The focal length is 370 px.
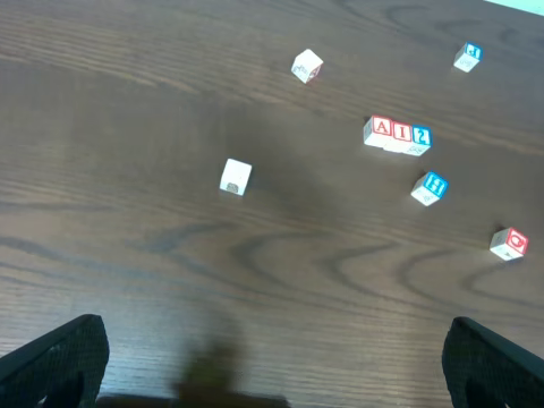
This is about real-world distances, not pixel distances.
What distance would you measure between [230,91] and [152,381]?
1.233ft

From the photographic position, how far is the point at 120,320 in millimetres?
389

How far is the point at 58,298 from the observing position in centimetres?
38.5

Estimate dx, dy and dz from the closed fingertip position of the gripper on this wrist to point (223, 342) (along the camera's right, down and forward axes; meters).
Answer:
(-0.052, 0.118, 0.307)

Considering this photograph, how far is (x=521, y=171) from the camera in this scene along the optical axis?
1.889 ft

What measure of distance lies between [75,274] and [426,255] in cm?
43.0

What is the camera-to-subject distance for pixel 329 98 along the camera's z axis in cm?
55.1

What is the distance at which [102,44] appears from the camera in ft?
1.658

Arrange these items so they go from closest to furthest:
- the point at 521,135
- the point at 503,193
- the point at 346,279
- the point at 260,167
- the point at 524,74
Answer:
the point at 346,279 < the point at 260,167 < the point at 503,193 < the point at 521,135 < the point at 524,74

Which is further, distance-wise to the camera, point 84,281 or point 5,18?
point 5,18

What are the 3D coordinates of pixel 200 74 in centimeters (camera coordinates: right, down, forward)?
(-10.2, -18.4, 52.0)

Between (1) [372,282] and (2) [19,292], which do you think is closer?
(2) [19,292]

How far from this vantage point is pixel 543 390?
61 millimetres

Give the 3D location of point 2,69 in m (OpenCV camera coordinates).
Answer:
(-0.342, -0.170, 0.463)

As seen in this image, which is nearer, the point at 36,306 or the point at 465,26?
the point at 36,306

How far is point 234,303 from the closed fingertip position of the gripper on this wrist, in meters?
0.336

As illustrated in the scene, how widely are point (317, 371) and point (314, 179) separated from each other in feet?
0.775

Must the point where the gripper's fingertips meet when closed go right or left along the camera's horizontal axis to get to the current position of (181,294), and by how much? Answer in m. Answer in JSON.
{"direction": "left", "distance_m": 0.100}

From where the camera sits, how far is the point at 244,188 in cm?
44.4

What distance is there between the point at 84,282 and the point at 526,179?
2.096 ft

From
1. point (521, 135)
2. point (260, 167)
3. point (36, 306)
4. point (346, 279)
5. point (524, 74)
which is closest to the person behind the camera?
point (36, 306)

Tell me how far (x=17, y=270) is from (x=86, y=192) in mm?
108

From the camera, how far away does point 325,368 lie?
0.414 meters

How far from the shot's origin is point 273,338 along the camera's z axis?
414mm

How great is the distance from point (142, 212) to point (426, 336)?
1.235ft

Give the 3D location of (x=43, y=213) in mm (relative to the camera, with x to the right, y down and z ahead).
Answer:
(-257, 11, 412)

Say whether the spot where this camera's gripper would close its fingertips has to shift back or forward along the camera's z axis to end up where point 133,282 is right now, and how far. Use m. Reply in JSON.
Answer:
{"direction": "forward", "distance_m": 0.310}
